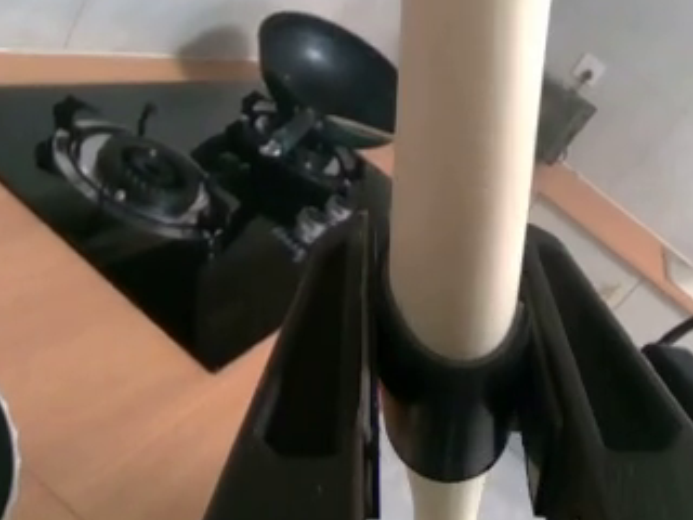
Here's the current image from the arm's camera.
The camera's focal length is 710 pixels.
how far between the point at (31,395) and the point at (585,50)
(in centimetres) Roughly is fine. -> Around 177 cm, point to point.
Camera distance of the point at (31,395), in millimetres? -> Roughly 515 mm from the viewpoint.
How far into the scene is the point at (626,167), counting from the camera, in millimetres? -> Its depth is about 1911 mm.
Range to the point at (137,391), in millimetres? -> Roughly 579 mm from the viewpoint.
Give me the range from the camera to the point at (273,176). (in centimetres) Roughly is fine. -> The camera is 99 cm from the point at (273,176).
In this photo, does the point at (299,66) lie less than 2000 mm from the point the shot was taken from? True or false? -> true
